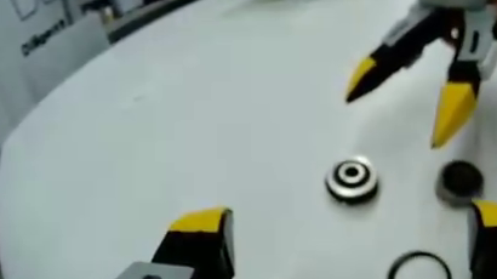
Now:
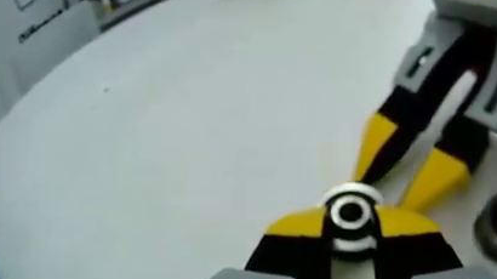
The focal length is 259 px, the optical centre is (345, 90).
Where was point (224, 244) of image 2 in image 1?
[264, 203]
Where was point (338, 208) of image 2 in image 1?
[343, 170]
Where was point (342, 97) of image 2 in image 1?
[342, 99]
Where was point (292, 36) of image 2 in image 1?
[298, 51]
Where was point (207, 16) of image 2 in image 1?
[219, 30]
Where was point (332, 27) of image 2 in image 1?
[331, 42]
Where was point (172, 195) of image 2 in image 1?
[218, 175]
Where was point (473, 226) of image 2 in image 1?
[435, 185]
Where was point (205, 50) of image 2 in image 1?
[224, 62]
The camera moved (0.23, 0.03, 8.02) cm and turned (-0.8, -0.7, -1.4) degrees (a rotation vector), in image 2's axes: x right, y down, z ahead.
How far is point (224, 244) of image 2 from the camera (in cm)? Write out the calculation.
Match in image 1: (264, 203)
Lens distortion: too large to triangulate
Depth ≈ 12.3 cm
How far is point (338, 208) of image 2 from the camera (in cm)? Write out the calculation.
Match in image 1: (343, 170)
Lens distortion: too large to triangulate
Depth ≈ 12.4 cm
